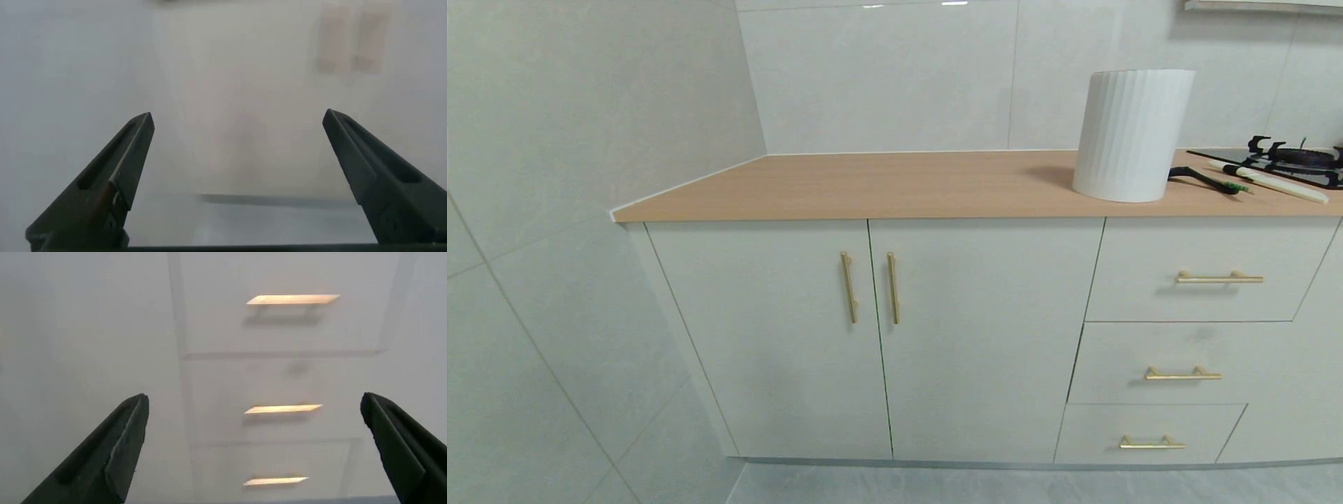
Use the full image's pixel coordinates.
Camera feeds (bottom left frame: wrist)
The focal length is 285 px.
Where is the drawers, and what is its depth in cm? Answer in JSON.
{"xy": [293, 299], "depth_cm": 51.8}
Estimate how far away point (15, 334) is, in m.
0.527
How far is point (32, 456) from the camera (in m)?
0.693
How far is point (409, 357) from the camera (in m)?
0.611
